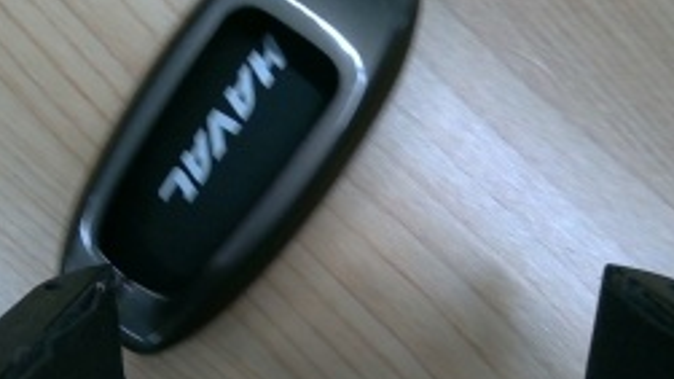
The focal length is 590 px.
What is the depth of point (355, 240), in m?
0.12
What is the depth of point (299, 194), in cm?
10.8
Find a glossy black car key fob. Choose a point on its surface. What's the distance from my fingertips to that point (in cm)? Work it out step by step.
Where the fingertips would meet: pixel (348, 294), depth ≈ 11.2 cm
Glossy black car key fob: pixel (253, 106), depth ≈ 11.4 cm
Ahead = object depth - fingertip depth = 11.4 - 11.2 = 0.2 cm
Right of the fingertips ≈ -1.8 cm
Down from the fingertips ≈ -3.7 cm
Total distance = √(ahead² + right² + down²) = √(0.2² + (-1.8)² + (-3.7)²) = 4.1 cm
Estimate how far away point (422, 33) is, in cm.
12.2
